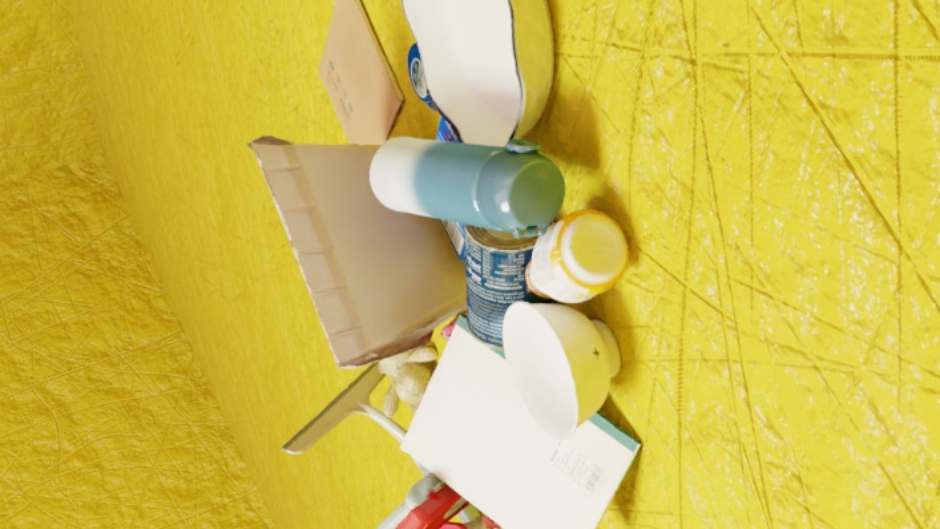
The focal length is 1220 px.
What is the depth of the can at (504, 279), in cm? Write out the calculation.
Endpoints: (503, 231), (495, 347)
Real size ≈ 9.9 cm
Size in pixels = √((503 - 495)² + (347 - 231)²) = 116 px
Depth = focal length × real size / size in pixels = 1220 × 9.9 / 116 = 104.1 cm
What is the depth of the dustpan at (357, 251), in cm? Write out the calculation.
Endpoints: (272, 136), (363, 366)
Real size ≈ 24.4 cm
Size in pixels = √((363 - 272)² + (366 - 136)²) = 247 px
Depth = focal length × real size / size in pixels = 1220 × 24.4 / 247 = 120.5 cm
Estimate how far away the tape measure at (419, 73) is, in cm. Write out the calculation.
Endpoints: (412, 44), (435, 112)
Real size ≈ 6.4 cm
Size in pixels = √((435 - 412)² + (112 - 44)²) = 72 px
Depth = focal length × real size / size in pixels = 1220 × 6.4 / 72 = 108.4 cm
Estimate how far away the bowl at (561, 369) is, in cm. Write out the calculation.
Endpoints: (561, 304), (561, 437)
Real size ≈ 10.8 cm
Size in pixels = 437 - 304 = 133 px
Depth = focal length × real size / size in pixels = 1220 × 10.8 / 133 = 99.1 cm
